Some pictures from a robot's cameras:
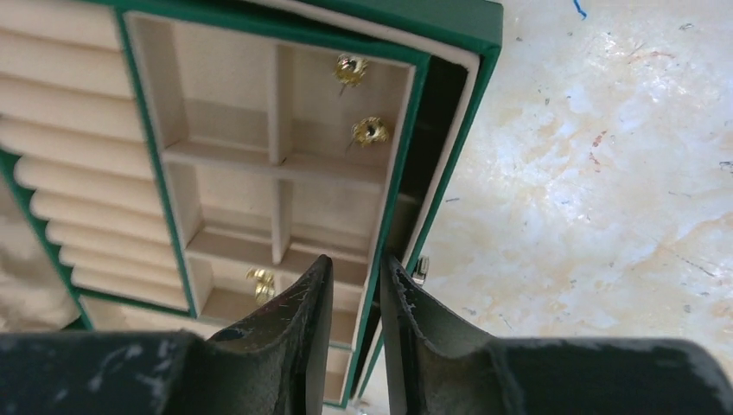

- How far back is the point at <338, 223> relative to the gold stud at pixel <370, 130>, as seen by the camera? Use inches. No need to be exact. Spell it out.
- One inch.
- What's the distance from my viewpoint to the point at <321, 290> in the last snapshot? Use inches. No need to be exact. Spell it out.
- Four inches.
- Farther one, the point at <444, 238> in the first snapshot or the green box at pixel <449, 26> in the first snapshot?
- The point at <444, 238> in the first snapshot.
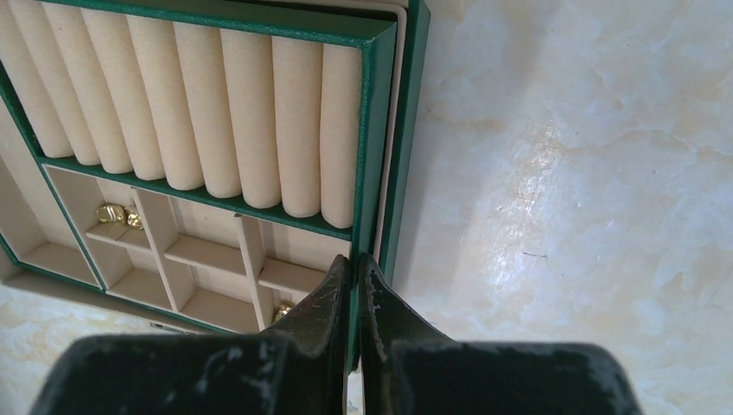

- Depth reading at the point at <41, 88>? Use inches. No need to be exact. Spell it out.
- Six inches.
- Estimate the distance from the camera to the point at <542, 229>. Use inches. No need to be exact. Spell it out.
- Eight inches.
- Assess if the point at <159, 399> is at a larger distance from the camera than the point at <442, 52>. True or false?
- False.
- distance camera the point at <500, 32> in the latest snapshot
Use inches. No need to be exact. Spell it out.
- Seven inches.
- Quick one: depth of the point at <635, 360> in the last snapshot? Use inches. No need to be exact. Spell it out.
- Nine inches.
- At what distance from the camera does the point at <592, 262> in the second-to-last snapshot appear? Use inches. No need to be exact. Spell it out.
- Eight inches.
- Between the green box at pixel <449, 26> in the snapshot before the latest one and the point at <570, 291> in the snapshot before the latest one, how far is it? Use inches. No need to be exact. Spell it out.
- Seven inches.
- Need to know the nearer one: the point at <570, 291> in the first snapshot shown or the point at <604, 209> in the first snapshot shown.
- The point at <604, 209> in the first snapshot shown.
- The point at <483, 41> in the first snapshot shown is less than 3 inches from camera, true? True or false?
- False.
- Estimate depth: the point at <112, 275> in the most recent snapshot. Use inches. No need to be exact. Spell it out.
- Eight inches.
